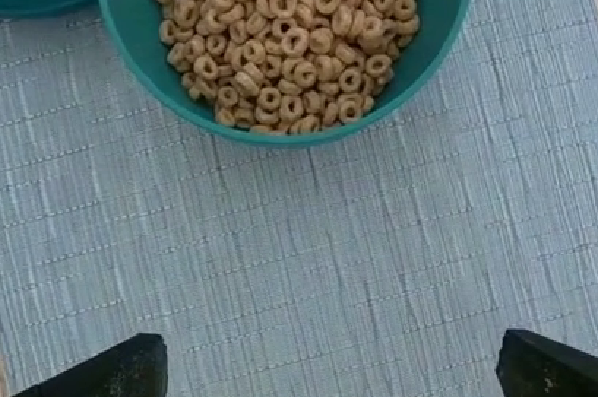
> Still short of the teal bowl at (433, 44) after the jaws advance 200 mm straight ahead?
no
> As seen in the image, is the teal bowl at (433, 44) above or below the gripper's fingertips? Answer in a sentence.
In the image, the teal bowl at (433, 44) is above the gripper's fingertips.
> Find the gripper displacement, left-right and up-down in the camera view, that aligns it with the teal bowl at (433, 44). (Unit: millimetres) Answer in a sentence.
The lateral and vertical move bringing the gripper in line with the teal bowl at (433, 44) is 47 mm to the right and 71 mm up.
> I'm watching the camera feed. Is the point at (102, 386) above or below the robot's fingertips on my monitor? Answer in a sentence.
In the 2D image, the point at (102, 386) is below the robot's fingertips.
